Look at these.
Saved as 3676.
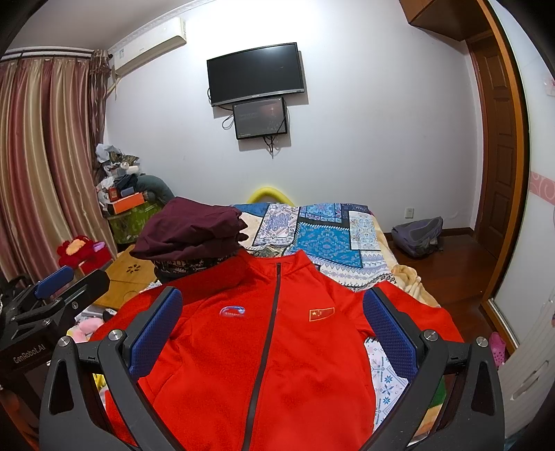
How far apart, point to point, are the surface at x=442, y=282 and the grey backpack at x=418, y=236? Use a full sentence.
The actual distance between the surface at x=442, y=282 and the grey backpack at x=418, y=236 is close to 0.40 m.
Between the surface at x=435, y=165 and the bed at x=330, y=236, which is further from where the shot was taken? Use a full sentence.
In terms of distance to the camera, between the bed at x=330, y=236 and the surface at x=435, y=165 the larger belongs to the surface at x=435, y=165.
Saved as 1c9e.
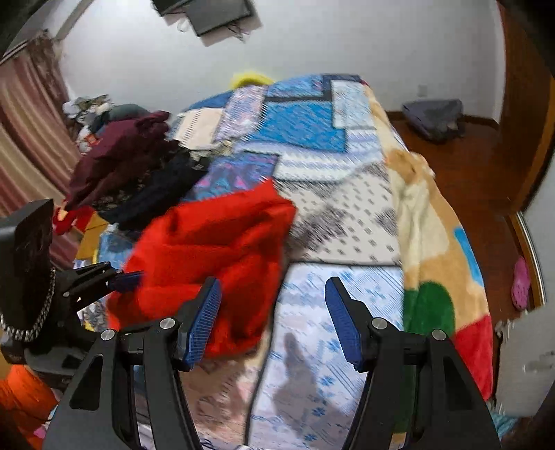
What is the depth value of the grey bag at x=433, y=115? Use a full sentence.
Measured from the camera, the grey bag at x=433, y=115 is 0.86 m away.
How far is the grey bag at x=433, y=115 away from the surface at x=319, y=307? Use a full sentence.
The 3D distance between the grey bag at x=433, y=115 and the surface at x=319, y=307 comes to 1.36 m.
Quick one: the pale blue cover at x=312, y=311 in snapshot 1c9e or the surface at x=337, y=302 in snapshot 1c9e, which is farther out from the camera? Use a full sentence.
Of the pair the surface at x=337, y=302 in snapshot 1c9e and the pale blue cover at x=312, y=311 in snapshot 1c9e, the one farther out is the pale blue cover at x=312, y=311 in snapshot 1c9e.
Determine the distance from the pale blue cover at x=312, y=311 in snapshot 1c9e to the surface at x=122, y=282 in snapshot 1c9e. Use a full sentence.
The segment joining the pale blue cover at x=312, y=311 in snapshot 1c9e and the surface at x=122, y=282 in snapshot 1c9e has a length of 0.20 m.
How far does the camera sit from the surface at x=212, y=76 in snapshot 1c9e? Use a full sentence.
The distance between the lens and the surface at x=212, y=76 in snapshot 1c9e is 1.15 m.
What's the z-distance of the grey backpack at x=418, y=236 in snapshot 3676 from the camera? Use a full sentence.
The camera is separated from the grey backpack at x=418, y=236 in snapshot 3676 by 1.30 m.
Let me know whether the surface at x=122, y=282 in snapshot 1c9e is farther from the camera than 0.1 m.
yes
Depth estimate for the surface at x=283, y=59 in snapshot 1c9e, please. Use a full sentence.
The surface at x=283, y=59 in snapshot 1c9e has a depth from the camera of 1.02 m.
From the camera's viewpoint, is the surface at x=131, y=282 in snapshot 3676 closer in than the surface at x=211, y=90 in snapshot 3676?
yes
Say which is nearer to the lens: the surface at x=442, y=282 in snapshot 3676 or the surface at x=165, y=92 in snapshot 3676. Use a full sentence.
Between the surface at x=442, y=282 in snapshot 3676 and the surface at x=165, y=92 in snapshot 3676, the one that comes first in depth is the surface at x=442, y=282 in snapshot 3676.
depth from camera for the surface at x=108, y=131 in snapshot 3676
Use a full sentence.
The scene depth at the surface at x=108, y=131 in snapshot 3676 is 1.50 m.
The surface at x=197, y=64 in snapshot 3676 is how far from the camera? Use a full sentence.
Seen from the camera, the surface at x=197, y=64 in snapshot 3676 lies at a depth of 1.24 m.
